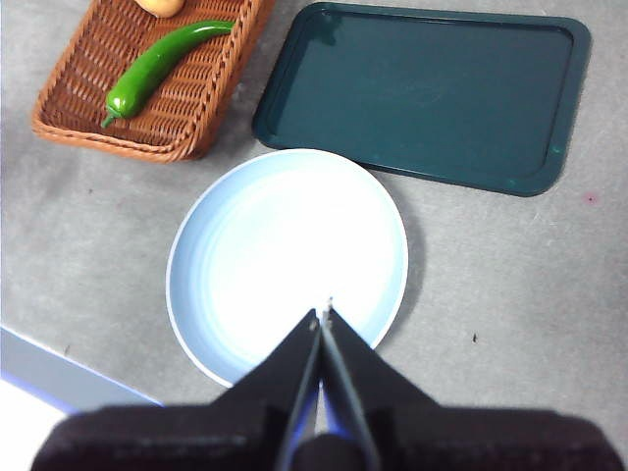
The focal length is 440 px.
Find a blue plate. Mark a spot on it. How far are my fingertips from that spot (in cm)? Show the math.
Where the fingertips would meet: at (325, 340), depth ~ 12.3 cm
Blue plate: at (285, 255), depth ~ 37.4 cm
Ahead = object depth - fingertip depth = 37.4 - 12.3 = 25.1 cm
Right of the fingertips ~ -3.2 cm
Down from the fingertips ~ -1.1 cm
Distance = sqrt(ahead**2 + right**2 + down**2) = sqrt(25.1**2 + (-3.2)**2 + (-1.1)**2) = 25.3 cm
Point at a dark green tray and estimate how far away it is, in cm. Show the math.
Pixel: (422, 92)
Edge pixels: (277, 57), (576, 113)
Size in the image = sqrt((576 - 277)**2 + (113 - 57)**2) = 304 px
True size ~ 27.1 cm
Distance from the camera = focal length * true size / size in the image = 440 * 27.1 / 304 = 39.2 cm
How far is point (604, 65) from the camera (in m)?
0.35
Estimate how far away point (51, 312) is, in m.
0.42
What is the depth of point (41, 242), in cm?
44.8
